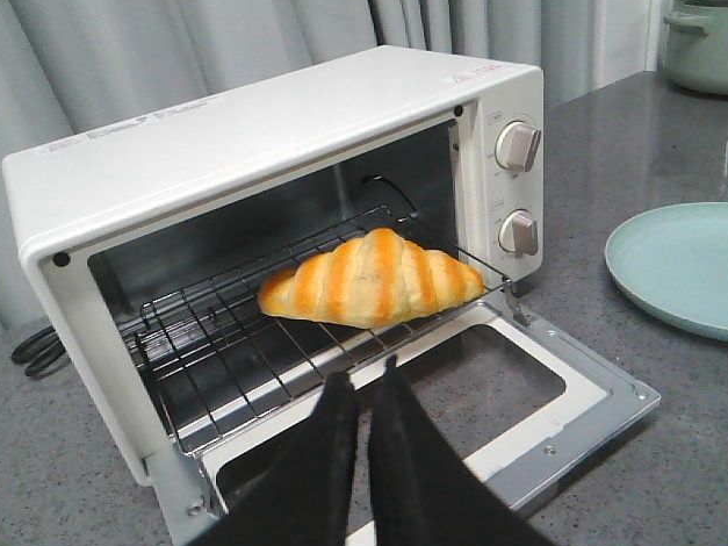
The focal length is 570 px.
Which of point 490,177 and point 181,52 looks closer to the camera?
point 490,177

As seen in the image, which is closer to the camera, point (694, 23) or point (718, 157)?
point (718, 157)

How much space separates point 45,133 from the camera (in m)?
0.555

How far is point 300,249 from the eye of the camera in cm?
55.9

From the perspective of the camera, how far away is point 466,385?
440 mm

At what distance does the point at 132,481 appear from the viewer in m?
0.411

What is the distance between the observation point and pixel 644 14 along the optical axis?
95.5cm

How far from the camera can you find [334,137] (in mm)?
347

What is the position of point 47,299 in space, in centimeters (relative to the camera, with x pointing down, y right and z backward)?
(1.3, -15.8, -28.9)

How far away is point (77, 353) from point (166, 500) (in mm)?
103

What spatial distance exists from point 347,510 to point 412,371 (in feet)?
1.287

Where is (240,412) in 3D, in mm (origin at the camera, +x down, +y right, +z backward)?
(94, -83, -393)

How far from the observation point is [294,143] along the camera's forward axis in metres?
0.349

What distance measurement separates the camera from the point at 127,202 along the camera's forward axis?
12.13 inches

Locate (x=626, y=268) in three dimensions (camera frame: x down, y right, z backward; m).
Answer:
(-0.004, 0.233, -0.512)

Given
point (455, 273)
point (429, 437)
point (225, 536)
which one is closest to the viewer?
point (225, 536)

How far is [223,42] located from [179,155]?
32.1 centimetres

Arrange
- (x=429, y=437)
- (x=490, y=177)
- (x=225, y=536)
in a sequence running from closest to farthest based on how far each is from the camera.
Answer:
(x=225, y=536) → (x=429, y=437) → (x=490, y=177)

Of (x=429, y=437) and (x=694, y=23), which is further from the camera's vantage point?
(x=694, y=23)

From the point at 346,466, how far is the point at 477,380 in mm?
376

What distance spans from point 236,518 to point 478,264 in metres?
0.411

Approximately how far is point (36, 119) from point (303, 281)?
347 millimetres

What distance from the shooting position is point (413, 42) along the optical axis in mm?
759
